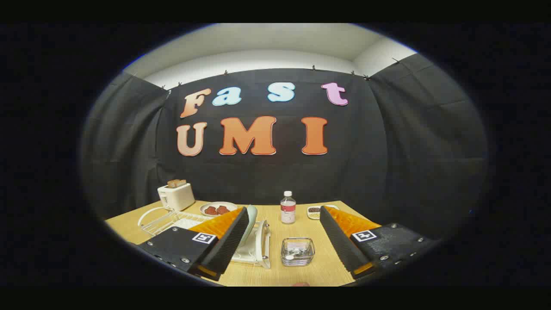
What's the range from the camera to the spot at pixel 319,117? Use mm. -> 744 mm.
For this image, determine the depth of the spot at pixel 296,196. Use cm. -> I'd say 74.7 cm.
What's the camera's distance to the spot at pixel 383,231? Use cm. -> About 6.0 cm from the camera.
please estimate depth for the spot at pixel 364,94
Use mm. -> Its depth is about 720 mm.
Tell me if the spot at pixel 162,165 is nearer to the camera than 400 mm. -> no
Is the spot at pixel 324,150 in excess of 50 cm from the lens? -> yes
